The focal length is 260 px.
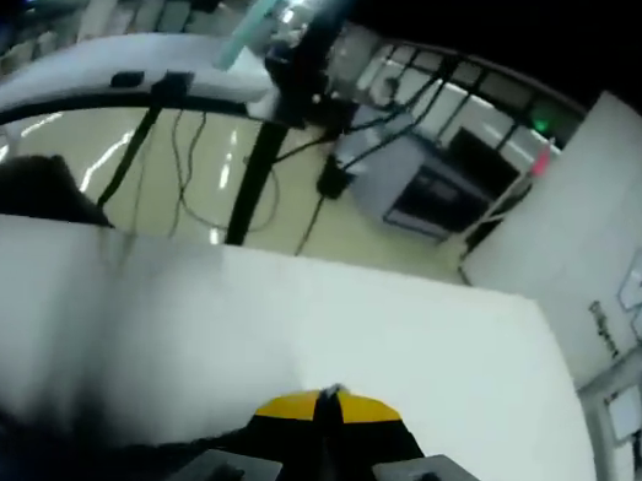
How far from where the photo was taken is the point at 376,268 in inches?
67.69

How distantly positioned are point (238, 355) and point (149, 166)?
68.88 inches

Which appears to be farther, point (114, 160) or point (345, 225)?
point (345, 225)

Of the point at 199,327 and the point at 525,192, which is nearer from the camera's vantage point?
the point at 199,327

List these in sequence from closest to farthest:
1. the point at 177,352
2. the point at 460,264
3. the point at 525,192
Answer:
the point at 177,352
the point at 525,192
the point at 460,264

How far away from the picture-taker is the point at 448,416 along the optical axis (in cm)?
17.2

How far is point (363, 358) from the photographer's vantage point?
0.183 meters

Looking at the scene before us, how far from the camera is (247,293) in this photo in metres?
0.180

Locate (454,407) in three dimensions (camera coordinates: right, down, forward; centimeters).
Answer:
(12.6, 15.1, 18.1)

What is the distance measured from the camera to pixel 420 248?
2284 mm

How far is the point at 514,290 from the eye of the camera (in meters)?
1.849

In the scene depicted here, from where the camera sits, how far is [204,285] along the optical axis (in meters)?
0.167

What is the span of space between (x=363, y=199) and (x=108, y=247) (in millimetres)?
2083

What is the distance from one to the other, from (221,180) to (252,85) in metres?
1.652

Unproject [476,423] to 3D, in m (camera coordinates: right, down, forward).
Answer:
(0.158, 0.176, 0.176)

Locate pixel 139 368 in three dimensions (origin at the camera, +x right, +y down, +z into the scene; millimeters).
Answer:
(-102, 67, 106)

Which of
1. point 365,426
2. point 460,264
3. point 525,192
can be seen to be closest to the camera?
point 365,426

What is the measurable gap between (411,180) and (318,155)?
1195 millimetres

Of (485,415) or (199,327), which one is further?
(485,415)

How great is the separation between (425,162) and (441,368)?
172.2cm

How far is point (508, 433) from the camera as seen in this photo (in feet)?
0.587

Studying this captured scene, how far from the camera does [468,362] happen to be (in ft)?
0.776

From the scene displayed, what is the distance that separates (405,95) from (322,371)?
5432 millimetres
